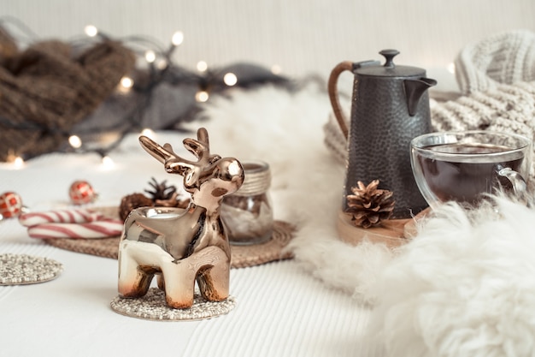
Input: From the camera, how far is the dark brown beverage?
Output: 1045 millimetres
Input: Between the dark metal teapot at (385, 127) and the woven round placemat at (237, 252), what's the distance?
Output: 202 millimetres
Input: What is the true 3D distance from the dark brown beverage at (467, 170) to the spot at (255, 213)?
Output: 267 millimetres
